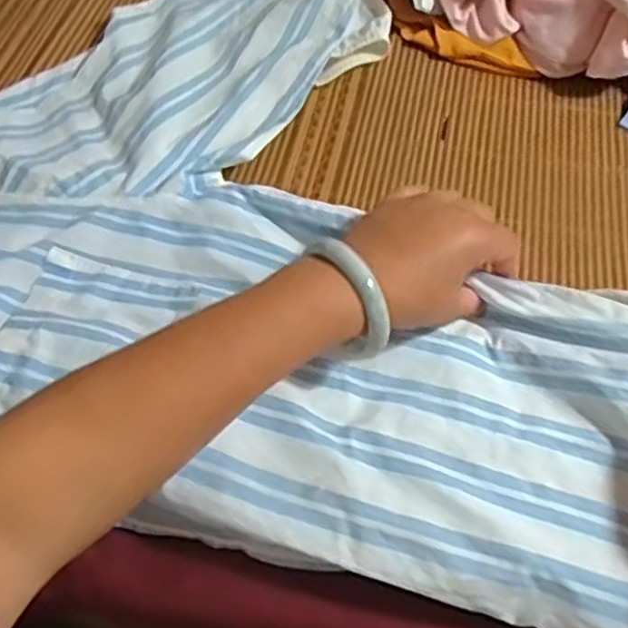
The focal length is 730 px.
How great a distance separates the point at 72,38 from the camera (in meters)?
0.66

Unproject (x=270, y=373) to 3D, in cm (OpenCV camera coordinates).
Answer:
(-2.3, 2.9, 38.5)

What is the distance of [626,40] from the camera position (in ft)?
1.95

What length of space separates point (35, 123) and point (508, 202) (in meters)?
0.39

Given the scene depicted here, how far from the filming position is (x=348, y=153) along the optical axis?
59.5 centimetres

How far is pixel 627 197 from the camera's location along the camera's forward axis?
22.76 inches

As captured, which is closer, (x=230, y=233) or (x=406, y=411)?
(x=406, y=411)

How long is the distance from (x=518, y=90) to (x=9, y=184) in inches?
17.16

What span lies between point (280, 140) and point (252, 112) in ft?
0.11

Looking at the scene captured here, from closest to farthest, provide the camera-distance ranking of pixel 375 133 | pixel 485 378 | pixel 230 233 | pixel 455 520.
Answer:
pixel 455 520, pixel 485 378, pixel 230 233, pixel 375 133

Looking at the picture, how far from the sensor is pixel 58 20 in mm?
670

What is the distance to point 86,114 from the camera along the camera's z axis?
0.60m

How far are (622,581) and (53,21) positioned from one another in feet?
2.13

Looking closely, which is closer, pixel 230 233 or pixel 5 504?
pixel 5 504

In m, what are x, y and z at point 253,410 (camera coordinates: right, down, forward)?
(-0.036, 0.054, 0.429)

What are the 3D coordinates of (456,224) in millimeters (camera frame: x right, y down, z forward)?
(83, -55, 429)

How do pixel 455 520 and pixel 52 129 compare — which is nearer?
pixel 455 520

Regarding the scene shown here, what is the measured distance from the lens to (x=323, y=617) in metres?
0.46

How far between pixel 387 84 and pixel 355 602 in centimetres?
42.3

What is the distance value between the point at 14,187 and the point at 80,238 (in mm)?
70

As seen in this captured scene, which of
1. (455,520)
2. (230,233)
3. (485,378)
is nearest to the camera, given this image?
(455,520)

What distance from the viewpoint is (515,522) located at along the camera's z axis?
41.7 centimetres

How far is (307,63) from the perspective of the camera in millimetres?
608
